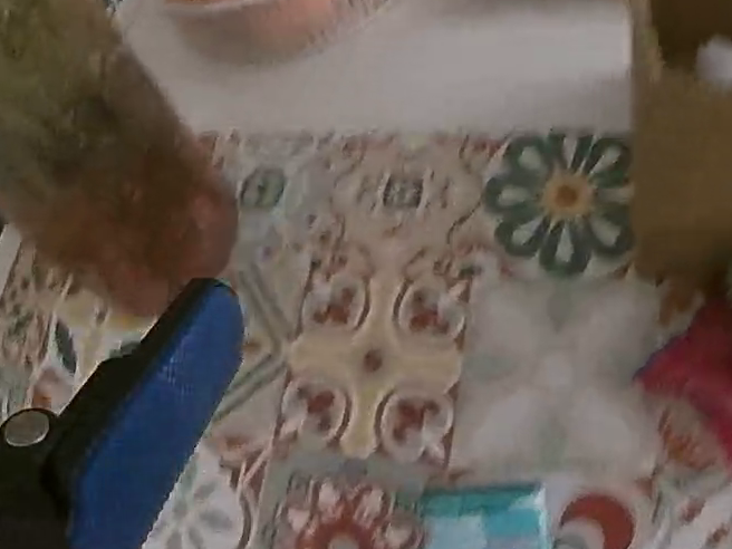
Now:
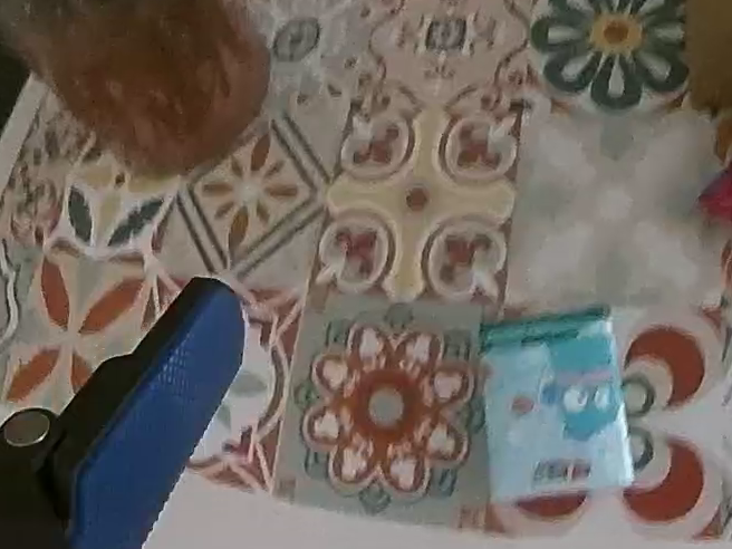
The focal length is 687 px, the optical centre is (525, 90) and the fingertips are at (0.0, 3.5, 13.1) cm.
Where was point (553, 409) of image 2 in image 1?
out of view
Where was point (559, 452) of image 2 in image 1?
out of view
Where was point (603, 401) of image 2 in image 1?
out of view
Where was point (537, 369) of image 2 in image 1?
[472, 537]
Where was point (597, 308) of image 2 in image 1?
[530, 481]
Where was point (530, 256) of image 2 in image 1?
[475, 420]
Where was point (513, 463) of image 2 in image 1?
out of view
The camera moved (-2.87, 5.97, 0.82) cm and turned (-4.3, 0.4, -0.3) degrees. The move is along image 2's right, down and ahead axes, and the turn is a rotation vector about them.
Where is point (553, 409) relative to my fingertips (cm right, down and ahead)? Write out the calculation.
Same point in image 1: out of view, so can't triangulate
Depth ≈ 23.3 cm
Right of the camera ≈ 1.0 cm
Down from the camera ≈ 11.7 cm
Offset = (right, down, depth) - fingertips = (1.0, 11.7, 23.3) - (0.0, 3.5, 13.1) = (1.0, 8.2, 10.2) cm
Is that point where the fingertips would close? no
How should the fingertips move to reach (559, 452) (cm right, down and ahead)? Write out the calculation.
Same point in image 1: out of view, so can't triangulate
Depth ≈ 22.4 cm
Right of the camera ≈ 1.2 cm
Down from the camera ≈ 13.1 cm
Offset = (right, down, depth) - fingertips = (1.2, 13.1, 22.4) - (0.0, 3.5, 13.1) = (1.2, 9.6, 9.3) cm
Is that point where the fingertips would close? no
